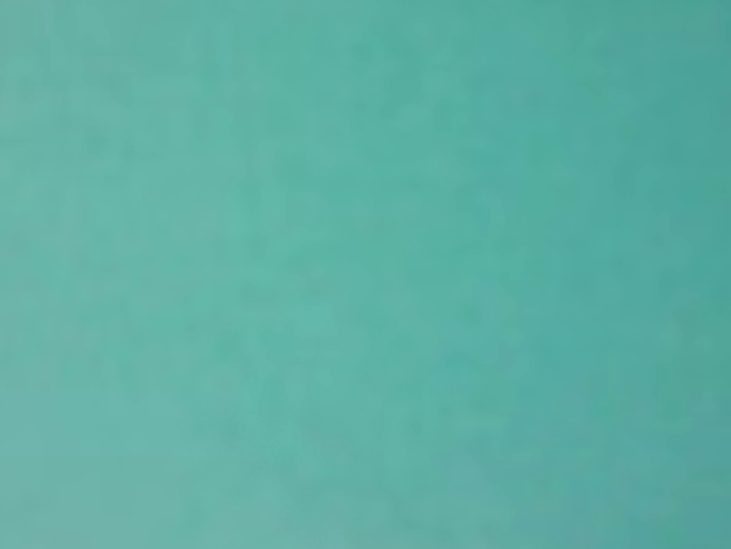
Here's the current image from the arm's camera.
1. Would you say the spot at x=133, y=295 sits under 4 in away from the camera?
No
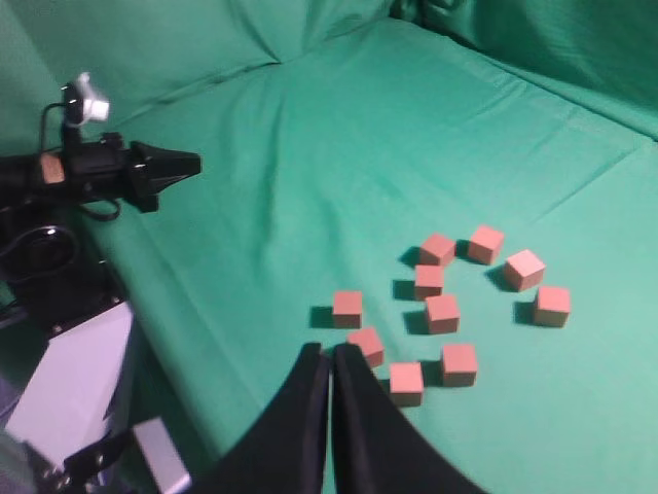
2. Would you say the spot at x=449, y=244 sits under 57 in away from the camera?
Yes
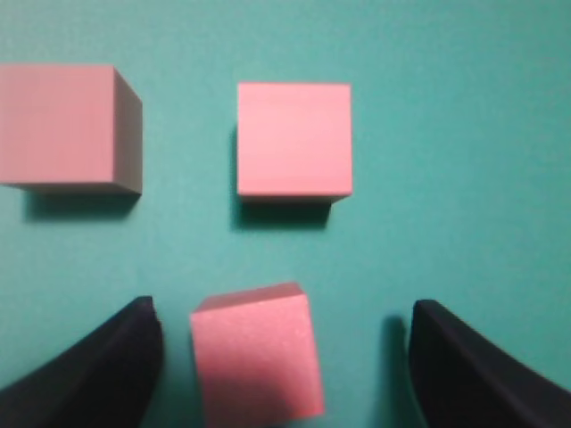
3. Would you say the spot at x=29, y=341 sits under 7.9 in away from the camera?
Yes
